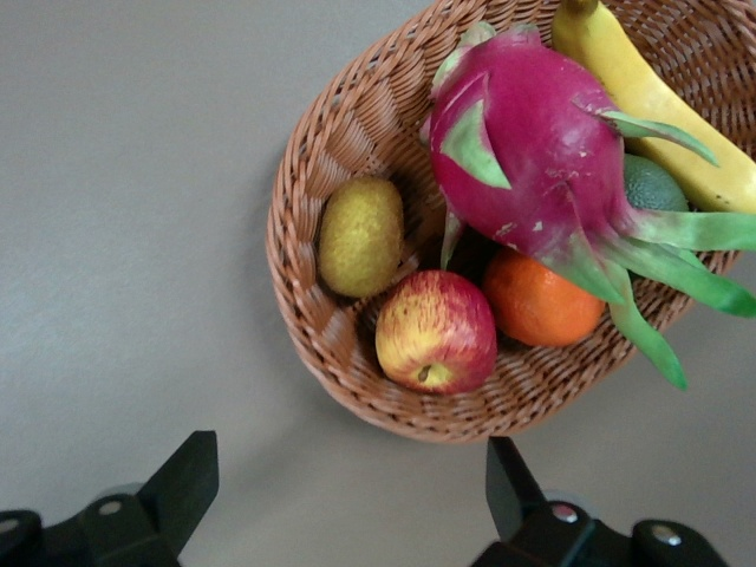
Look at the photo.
> A guess about which side of the red apple the yellow banana is on turned out correct. Which side was guessed, right or left? Return JSON.
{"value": "right"}
> If you subtract the horizontal image position of the red apple from that of the yellow banana, measured from the left edge, is the result positive? Return JSON.
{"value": "yes"}
> Viewed upside down, would the red apple look higher in the photo than the yellow banana? Return JSON.
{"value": "yes"}
> Scrolling through this picture from its upper end, which of the red apple or the yellow banana do you come across first? Return JSON.
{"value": "the yellow banana"}
